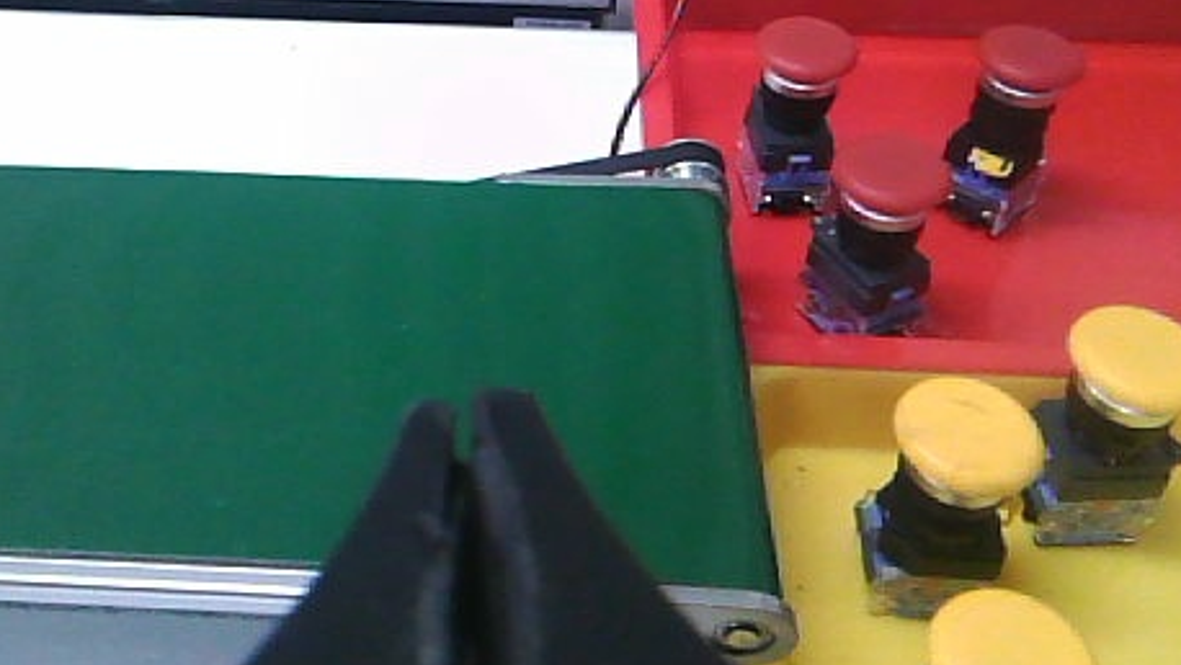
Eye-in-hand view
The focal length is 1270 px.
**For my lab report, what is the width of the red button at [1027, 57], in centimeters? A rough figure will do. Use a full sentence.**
Side to side, the width of the red button at [1027, 57] is about 4 centimeters.

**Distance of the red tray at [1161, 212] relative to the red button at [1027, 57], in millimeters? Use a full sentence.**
The red button at [1027, 57] and the red tray at [1161, 212] are 105 millimeters apart.

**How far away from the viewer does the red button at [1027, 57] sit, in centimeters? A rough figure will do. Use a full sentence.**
The estimated depth of the red button at [1027, 57] from the camera is 47 centimeters.

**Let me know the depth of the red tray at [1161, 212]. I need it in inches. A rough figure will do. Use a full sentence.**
Seen from the camera, the red tray at [1161, 212] lies at a depth of 20 inches.

